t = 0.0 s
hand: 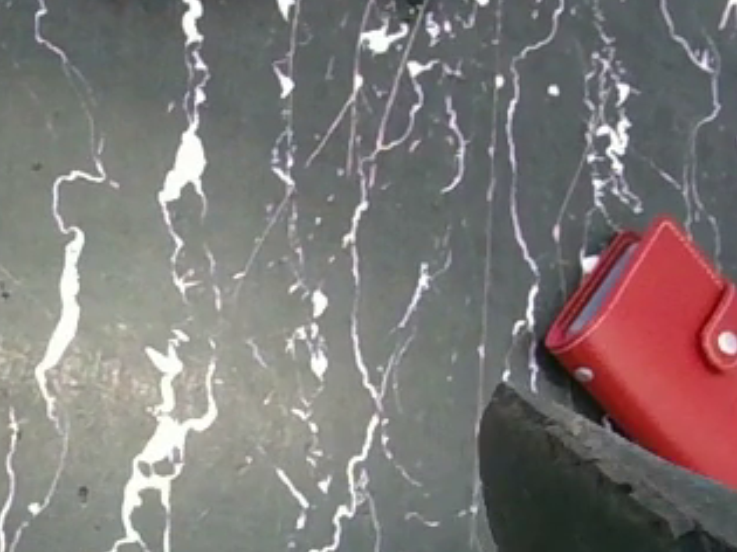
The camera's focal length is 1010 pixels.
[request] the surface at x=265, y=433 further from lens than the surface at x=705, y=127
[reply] no
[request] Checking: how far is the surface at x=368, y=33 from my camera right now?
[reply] 0.401 m
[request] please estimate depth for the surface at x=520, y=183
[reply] 0.422 m
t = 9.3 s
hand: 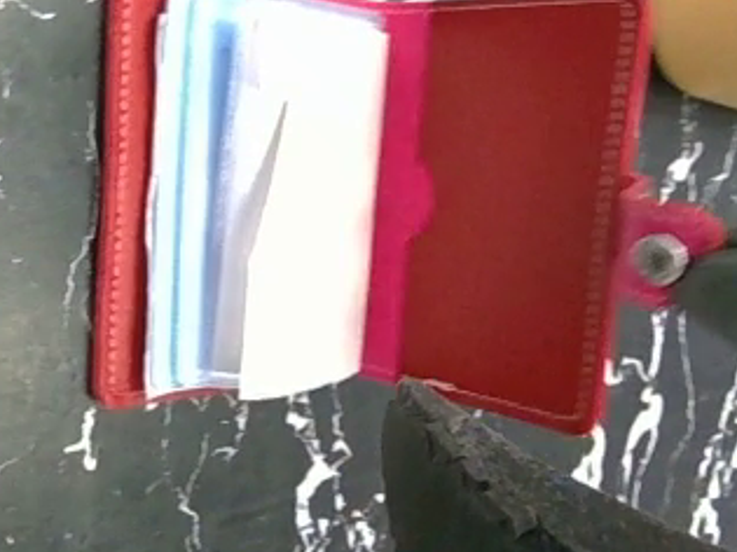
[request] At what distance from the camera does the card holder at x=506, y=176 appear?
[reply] 0.247 m
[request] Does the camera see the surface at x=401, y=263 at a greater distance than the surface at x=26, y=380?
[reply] yes
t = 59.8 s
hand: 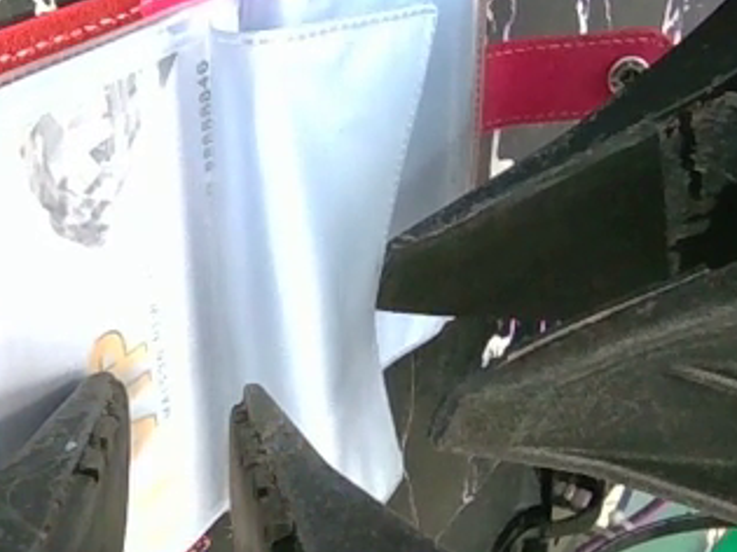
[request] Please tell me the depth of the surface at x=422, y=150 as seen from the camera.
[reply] 0.212 m
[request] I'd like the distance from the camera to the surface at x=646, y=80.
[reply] 0.188 m
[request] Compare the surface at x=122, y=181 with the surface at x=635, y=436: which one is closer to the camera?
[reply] the surface at x=122, y=181
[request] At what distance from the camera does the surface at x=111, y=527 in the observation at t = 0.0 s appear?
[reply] 0.316 m
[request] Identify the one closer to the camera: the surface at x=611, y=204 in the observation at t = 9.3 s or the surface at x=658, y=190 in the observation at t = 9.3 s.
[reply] the surface at x=611, y=204 in the observation at t = 9.3 s
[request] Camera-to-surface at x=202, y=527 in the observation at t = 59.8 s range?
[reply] 0.185 m
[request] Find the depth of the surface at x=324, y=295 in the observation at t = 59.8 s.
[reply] 0.192 m
